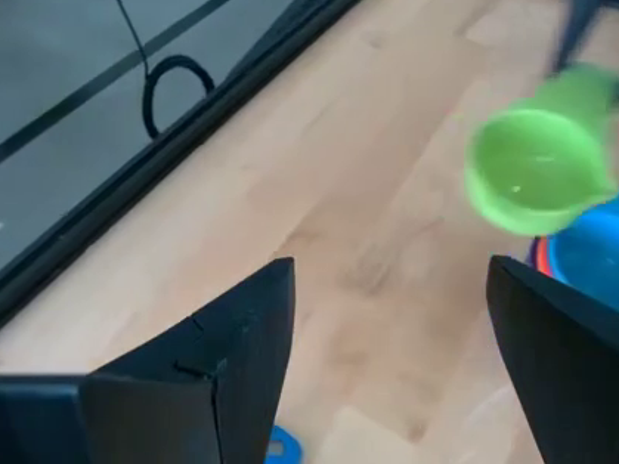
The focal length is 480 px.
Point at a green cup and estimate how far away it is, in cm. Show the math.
Pixel: (541, 178)
Edge pixels: (475, 204), (611, 118)
Apparent span = sqrt((611 - 475)**2 + (204 - 118)**2) = 161 px
Physical span ~ 8.4 cm
Depth = focal length * physical span / apparent span = 480 * 8.4 / 161 = 25.0 cm
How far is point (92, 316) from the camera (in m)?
0.308
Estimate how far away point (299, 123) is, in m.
0.421
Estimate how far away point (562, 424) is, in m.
0.077
